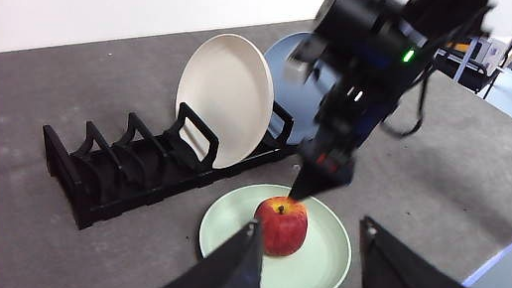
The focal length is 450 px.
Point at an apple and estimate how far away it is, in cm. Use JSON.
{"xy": [284, 223], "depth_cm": 55.9}
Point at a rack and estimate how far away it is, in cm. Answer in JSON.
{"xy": [107, 180], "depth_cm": 61.1}
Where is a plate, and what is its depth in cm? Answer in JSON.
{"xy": [319, 268], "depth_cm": 58.9}
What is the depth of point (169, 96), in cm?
81.9
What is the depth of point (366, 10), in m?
0.388
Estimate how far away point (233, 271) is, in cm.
9.8
